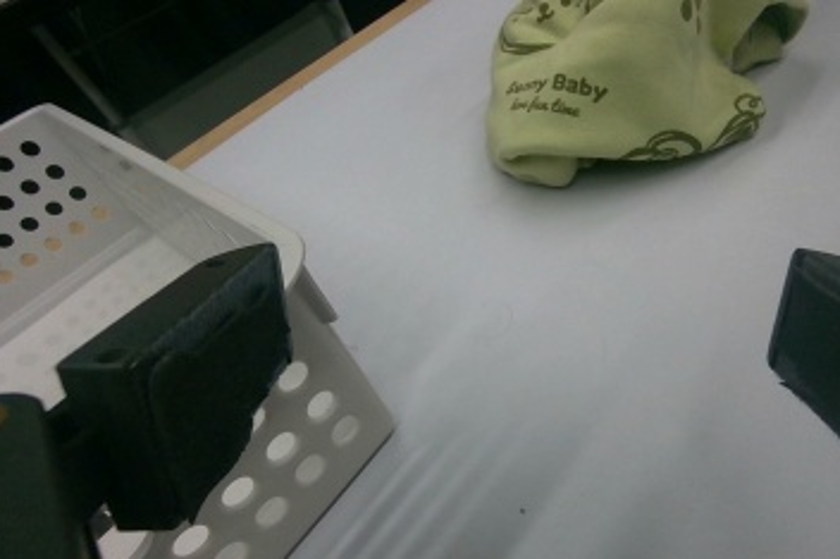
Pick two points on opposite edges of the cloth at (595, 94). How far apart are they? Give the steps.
Real span ~ 11.6 cm
Endpoints: (492, 94), (760, 94)
Span in pixels = 760 - 492 = 268 px
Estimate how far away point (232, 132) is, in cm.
45.3
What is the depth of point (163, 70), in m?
1.545
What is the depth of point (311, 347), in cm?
13.6
